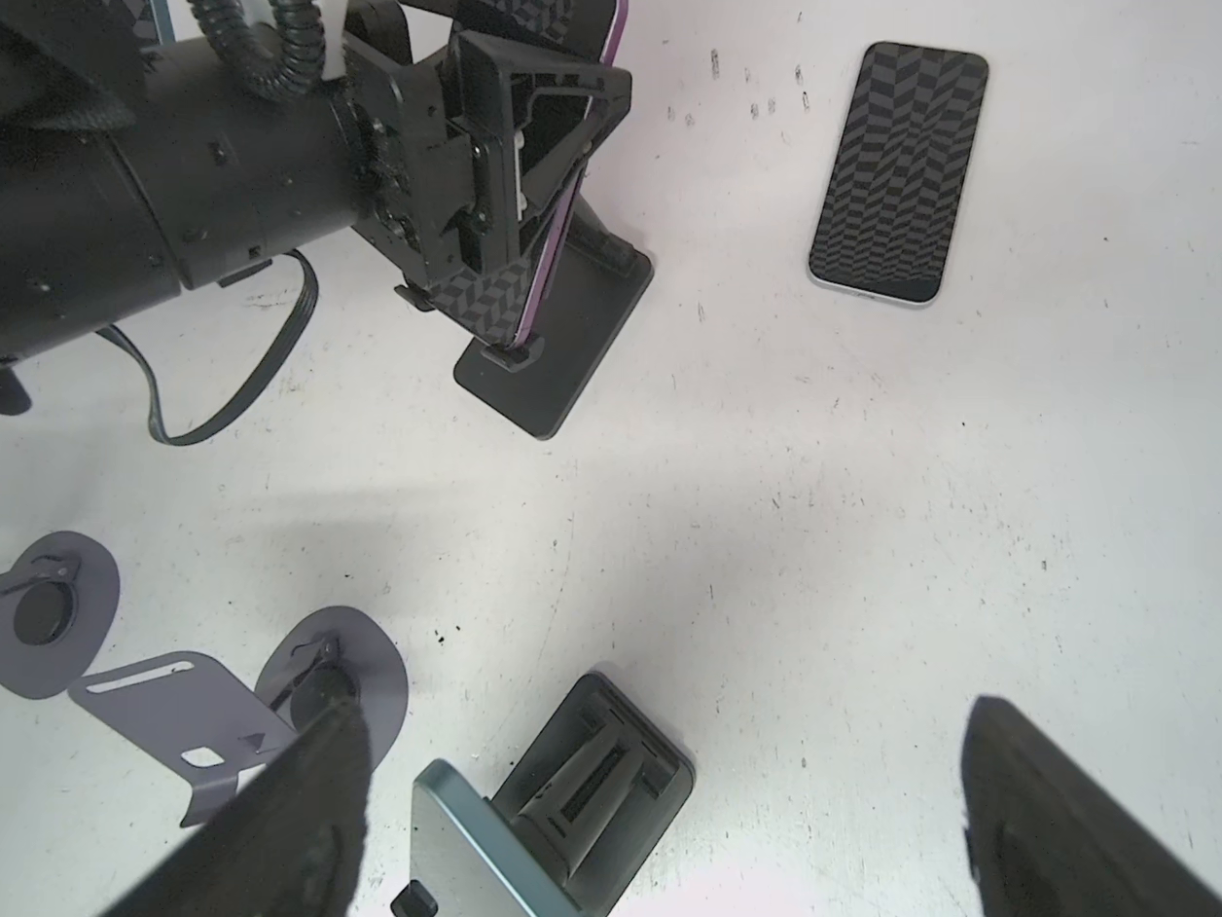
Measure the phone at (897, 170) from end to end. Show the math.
Physical span ≈ 15.4 cm
Opposite edges: (869, 294), (925, 47)
Apparent span = sqrt((925 - 869)^2 + (294 - 47)^2) = 253 px
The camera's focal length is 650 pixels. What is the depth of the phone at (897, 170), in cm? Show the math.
Distance from the camera = focal length * physical span / apparent span = 650 * 15.4 / 253 = 39.6 cm
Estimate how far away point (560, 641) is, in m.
0.332
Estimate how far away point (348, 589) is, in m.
0.357
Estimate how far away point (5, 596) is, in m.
0.386
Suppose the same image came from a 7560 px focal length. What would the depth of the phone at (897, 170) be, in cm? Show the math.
Distance from the camera = focal length * physical span / apparent span = 7560 * 15.4 / 253 = 460.2 cm
